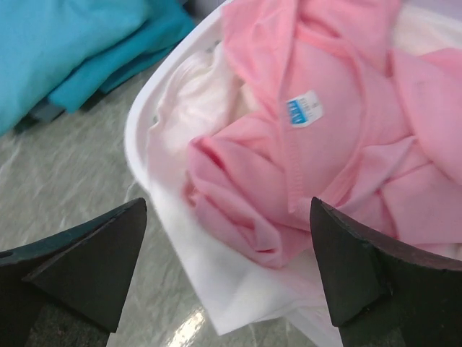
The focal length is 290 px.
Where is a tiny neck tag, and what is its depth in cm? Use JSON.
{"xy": [305, 108], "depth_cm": 21.8}
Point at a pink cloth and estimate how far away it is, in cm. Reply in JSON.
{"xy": [379, 158], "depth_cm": 19.8}
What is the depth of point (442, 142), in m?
0.196
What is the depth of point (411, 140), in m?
0.203
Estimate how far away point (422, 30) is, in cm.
22.2
